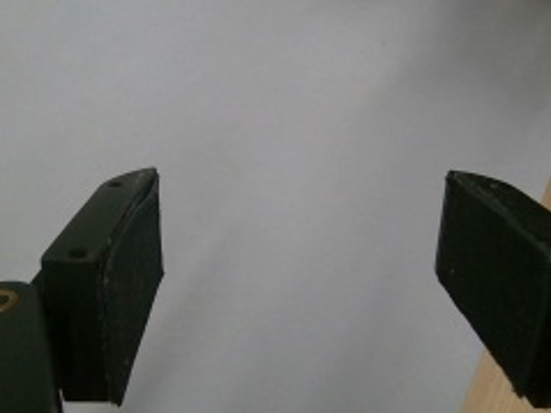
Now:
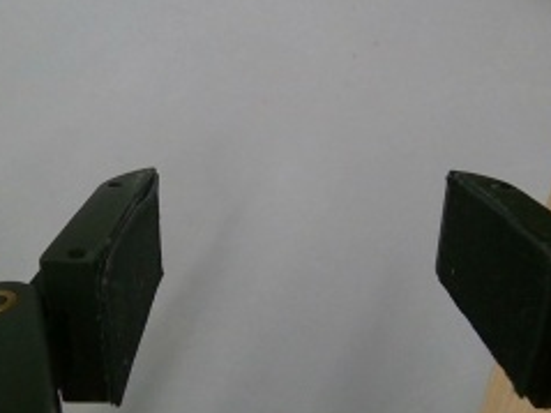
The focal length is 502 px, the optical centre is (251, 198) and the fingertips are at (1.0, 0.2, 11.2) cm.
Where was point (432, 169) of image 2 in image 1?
[431, 171]
